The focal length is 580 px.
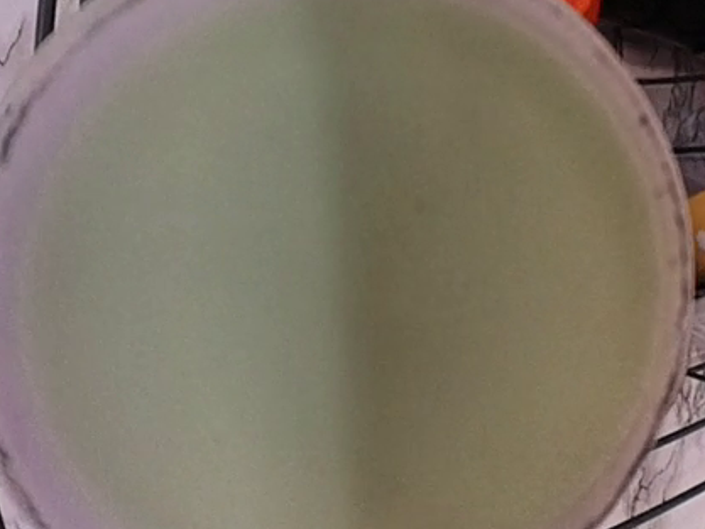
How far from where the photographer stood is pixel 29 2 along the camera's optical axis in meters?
0.155

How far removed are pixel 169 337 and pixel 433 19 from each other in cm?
5.2

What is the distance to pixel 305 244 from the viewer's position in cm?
7.3

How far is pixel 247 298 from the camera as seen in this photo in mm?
72

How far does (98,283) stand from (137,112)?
0.070 feet

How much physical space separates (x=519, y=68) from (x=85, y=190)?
58 mm

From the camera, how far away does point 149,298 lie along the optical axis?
0.070 meters

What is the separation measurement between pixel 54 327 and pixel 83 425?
13mm

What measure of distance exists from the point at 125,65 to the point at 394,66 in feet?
0.110

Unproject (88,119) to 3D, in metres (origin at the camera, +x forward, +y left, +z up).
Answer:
(0.064, 0.032, 0.017)

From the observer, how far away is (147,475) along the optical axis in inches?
2.72

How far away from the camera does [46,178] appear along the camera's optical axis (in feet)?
0.210

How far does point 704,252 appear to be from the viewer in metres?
0.152

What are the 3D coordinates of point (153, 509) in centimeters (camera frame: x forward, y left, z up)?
(6.9, 2.6, -3.2)

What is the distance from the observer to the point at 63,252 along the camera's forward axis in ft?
0.218

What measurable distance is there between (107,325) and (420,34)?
54 millimetres

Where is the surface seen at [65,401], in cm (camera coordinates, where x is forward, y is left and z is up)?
(6.8, 3.7, -1.8)

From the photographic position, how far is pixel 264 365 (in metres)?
0.073
